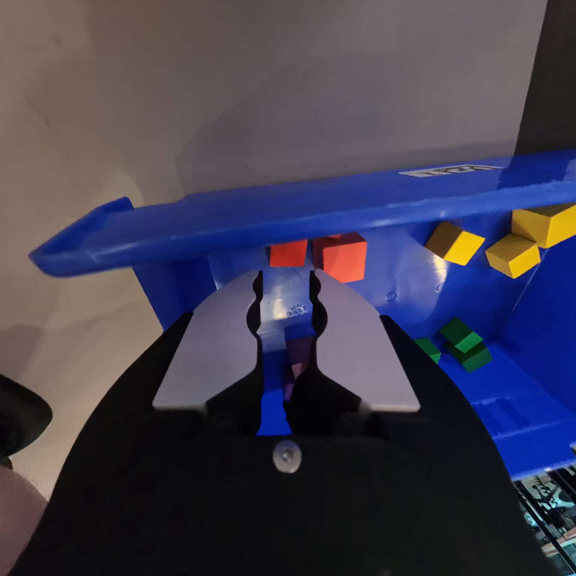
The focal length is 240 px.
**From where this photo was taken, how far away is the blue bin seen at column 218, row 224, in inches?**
Relative to the camera, the blue bin seen at column 218, row 224 sits at a depth of 1.9 inches.

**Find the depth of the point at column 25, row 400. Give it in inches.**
From the viewpoint of this photo, the point at column 25, row 400 is 7.0 inches away.

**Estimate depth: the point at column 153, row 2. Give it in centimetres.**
The point at column 153, row 2 is at a depth of 9.2 centimetres.

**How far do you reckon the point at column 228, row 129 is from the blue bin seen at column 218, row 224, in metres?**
The Euclidean distance from the point at column 228, row 129 to the blue bin seen at column 218, row 224 measures 0.095 metres.

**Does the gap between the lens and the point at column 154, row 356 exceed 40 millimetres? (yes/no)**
yes

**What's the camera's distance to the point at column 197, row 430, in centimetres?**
The point at column 197, row 430 sits 6.2 centimetres from the camera.

